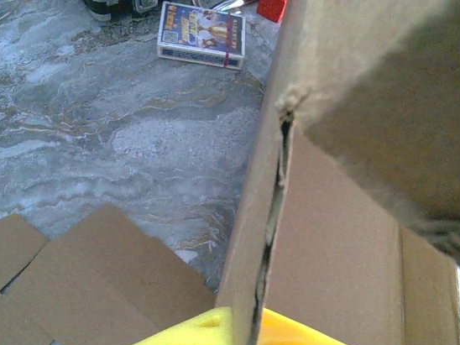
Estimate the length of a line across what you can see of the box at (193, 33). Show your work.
Real size ≈ 8.7 cm
Opposite edges: (160, 28), (244, 42)
Size in pixels = √((244 - 160)² + (42 - 28)²) = 85 px
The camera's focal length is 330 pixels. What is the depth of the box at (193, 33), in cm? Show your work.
Distance from the camera = focal length · real size / size in pixels = 330 · 8.7 / 85 = 33.8 cm
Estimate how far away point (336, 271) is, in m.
0.306
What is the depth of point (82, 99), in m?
0.306
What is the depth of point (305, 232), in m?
0.311
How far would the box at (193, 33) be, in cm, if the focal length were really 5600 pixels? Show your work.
Distance from the camera = focal length · real size / size in pixels = 5600 · 8.7 / 85 = 573.2 cm
